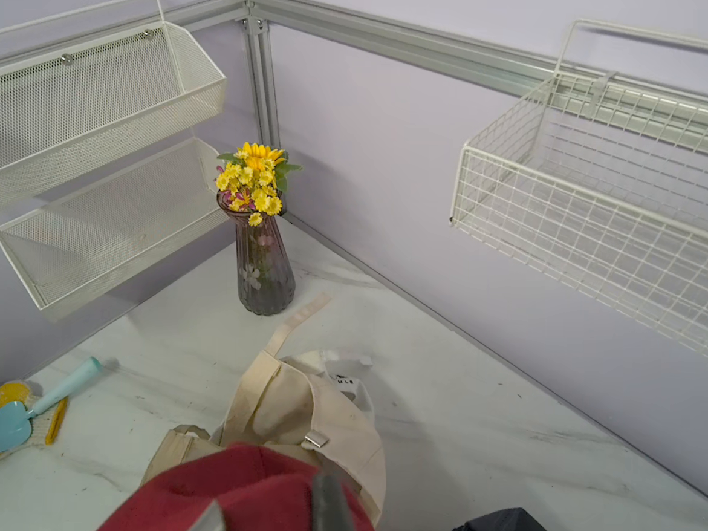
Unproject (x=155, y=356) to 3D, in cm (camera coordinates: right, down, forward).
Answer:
(-33.0, 14.0, 63.5)

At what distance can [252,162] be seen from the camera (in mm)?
557

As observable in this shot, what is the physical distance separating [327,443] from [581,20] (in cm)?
42.9

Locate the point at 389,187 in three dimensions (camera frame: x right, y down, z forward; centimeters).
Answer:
(5.2, -11.8, 66.6)

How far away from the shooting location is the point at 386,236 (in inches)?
28.83

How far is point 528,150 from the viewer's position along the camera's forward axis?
18.05 inches

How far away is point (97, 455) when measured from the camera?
1.720 feet

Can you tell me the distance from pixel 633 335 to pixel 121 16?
75.0 cm

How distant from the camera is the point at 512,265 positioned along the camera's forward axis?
58.2 centimetres

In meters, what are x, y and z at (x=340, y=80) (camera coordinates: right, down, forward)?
(-0.025, -0.264, 0.625)

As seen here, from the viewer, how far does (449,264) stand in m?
0.658

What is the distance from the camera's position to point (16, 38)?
44.3cm

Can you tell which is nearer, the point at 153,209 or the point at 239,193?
the point at 239,193

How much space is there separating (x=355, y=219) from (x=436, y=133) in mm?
253

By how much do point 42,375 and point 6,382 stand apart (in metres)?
0.083

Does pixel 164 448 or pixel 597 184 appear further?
pixel 597 184

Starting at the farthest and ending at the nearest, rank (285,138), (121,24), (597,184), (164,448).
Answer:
1. (285,138)
2. (121,24)
3. (597,184)
4. (164,448)

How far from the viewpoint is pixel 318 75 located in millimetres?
651

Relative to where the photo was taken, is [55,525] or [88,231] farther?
[88,231]

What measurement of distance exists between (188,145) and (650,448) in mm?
780

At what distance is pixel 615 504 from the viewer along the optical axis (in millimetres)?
528

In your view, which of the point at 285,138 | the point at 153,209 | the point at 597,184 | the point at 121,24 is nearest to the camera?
the point at 597,184

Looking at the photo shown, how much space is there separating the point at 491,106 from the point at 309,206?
1.474 feet
